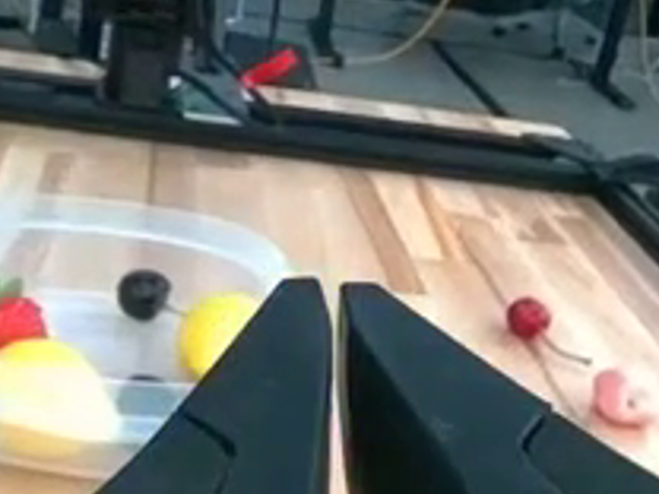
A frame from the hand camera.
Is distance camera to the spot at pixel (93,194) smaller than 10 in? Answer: No
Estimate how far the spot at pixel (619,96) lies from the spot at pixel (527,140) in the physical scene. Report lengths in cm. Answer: I get 362.2 cm.
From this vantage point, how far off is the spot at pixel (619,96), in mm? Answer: Depth: 4310 mm.
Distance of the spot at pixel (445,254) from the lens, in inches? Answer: Close to 26.6 in.
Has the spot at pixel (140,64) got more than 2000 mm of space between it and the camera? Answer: No
